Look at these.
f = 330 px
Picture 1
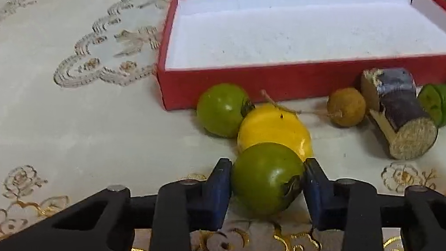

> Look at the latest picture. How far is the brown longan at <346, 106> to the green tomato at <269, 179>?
Best guess: 96 mm.
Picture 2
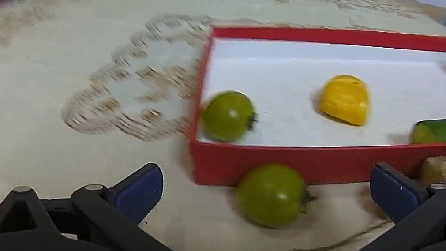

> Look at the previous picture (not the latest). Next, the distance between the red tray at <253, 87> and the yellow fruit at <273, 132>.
Just about 55 mm.
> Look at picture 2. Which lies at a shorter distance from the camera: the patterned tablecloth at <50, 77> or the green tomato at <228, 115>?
The green tomato is nearer.
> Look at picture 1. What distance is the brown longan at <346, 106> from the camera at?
About 211 mm.
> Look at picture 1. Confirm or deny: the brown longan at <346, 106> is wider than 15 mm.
yes
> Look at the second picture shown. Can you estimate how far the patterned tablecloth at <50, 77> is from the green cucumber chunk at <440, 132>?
I'd say 358 mm.
